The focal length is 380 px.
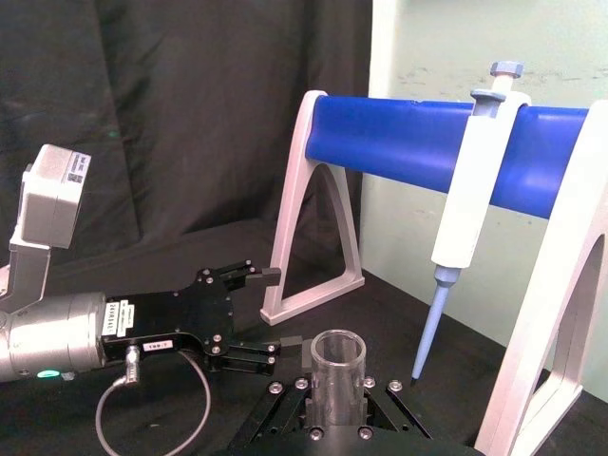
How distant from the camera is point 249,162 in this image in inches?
30.17

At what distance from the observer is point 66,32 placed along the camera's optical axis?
1.786 feet

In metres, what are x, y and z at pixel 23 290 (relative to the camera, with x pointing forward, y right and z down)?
(0.224, -0.170, 0.037)

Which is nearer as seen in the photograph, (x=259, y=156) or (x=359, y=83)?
(x=259, y=156)

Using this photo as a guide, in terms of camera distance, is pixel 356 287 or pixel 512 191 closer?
pixel 512 191

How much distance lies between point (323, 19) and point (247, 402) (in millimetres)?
697

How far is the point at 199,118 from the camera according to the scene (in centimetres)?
68.6

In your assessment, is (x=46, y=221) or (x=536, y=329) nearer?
(x=46, y=221)

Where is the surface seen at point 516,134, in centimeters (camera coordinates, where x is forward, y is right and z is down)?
(25.1, 14.4, -6.4)

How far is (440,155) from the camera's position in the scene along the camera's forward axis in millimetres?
298

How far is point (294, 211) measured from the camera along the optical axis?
446 mm

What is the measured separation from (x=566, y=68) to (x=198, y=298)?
0.622m

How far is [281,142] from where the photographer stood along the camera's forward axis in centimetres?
78.6

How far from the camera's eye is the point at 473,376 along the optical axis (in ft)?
1.310

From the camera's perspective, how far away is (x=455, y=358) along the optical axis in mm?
425

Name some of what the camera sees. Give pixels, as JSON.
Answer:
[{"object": "slim clear glass test tube", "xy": [338, 370]}]

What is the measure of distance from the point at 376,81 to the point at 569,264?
0.728 m

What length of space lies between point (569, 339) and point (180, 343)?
332mm
